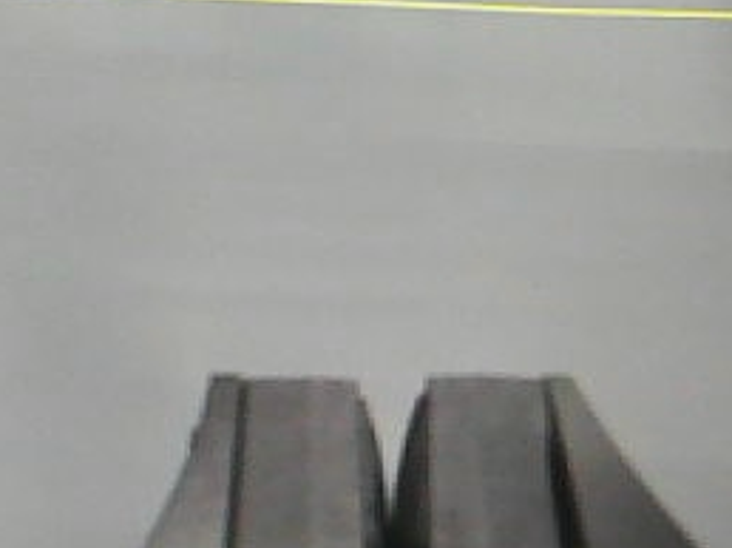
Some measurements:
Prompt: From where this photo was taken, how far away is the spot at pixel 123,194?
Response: 2.47m

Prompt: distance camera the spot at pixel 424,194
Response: 2.50m

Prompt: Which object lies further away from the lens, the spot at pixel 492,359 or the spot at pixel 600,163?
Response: the spot at pixel 600,163

